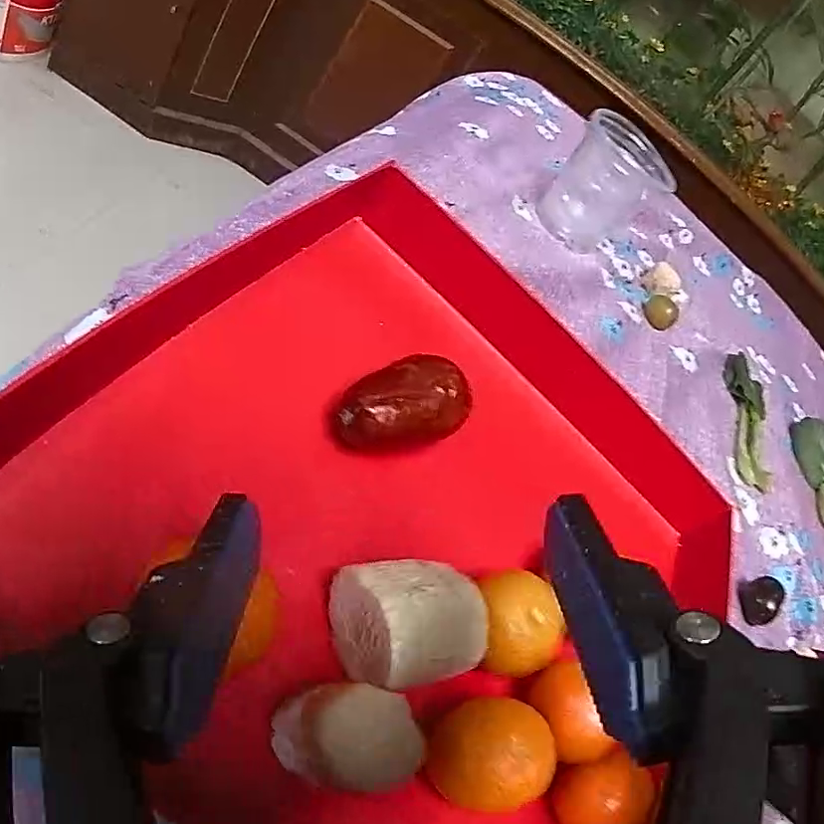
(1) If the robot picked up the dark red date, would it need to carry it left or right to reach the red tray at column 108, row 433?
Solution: left
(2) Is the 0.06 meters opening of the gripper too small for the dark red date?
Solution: no
